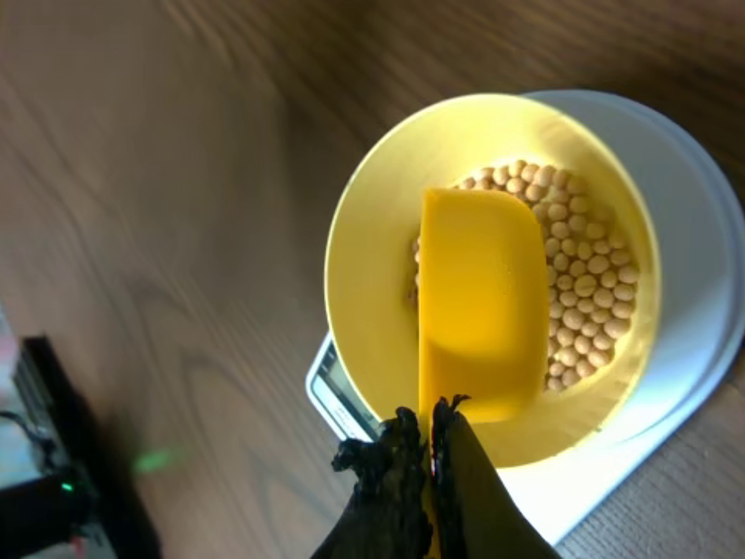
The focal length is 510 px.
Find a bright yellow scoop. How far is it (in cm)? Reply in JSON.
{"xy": [483, 264], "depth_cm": 11.3}
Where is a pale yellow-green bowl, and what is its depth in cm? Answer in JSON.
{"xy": [480, 131], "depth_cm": 17.2}
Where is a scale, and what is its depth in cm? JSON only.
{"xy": [697, 215], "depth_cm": 16.2}
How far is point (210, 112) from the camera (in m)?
0.38
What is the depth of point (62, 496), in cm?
44.0
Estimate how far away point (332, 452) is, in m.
0.31
